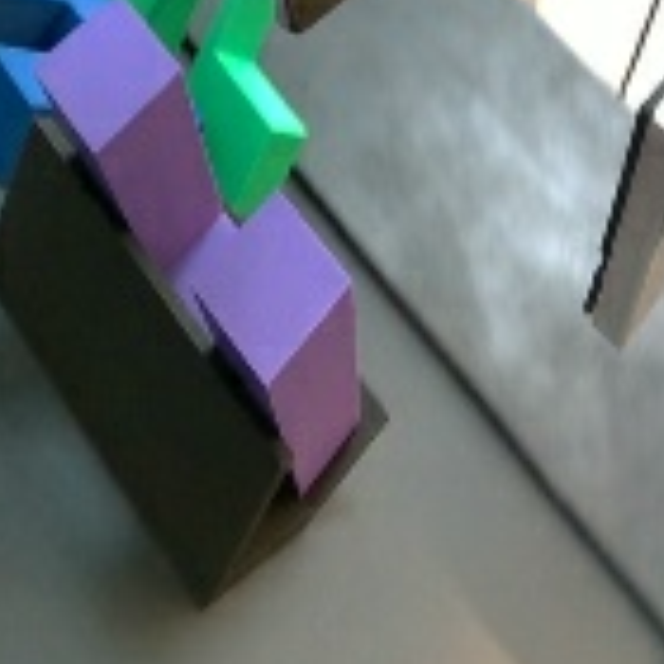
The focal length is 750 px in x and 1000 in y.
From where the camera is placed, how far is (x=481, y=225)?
458 mm

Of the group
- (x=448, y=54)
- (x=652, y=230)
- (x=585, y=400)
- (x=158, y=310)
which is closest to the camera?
(x=652, y=230)

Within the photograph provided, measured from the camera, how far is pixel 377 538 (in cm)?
30.2

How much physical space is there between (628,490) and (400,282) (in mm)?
159

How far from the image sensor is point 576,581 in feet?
1.23

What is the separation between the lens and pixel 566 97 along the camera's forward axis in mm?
487

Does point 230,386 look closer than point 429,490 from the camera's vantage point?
Yes

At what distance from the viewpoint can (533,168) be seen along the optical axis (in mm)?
470

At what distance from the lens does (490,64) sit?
49.6 centimetres

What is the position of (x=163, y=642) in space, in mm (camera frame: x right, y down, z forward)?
(-47, 65, 218)

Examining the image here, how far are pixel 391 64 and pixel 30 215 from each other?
30.1 cm

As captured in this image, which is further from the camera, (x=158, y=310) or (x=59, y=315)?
(x=59, y=315)

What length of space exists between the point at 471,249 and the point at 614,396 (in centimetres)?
10.7

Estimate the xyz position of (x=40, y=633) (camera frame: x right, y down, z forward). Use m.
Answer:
(-0.073, 0.057, 0.199)

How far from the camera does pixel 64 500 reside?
22.9cm

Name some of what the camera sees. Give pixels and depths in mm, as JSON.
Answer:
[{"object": "fixture", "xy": [139, 386], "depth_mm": 234}]

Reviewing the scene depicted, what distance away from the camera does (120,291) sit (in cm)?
23.4

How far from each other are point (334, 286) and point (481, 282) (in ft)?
0.89
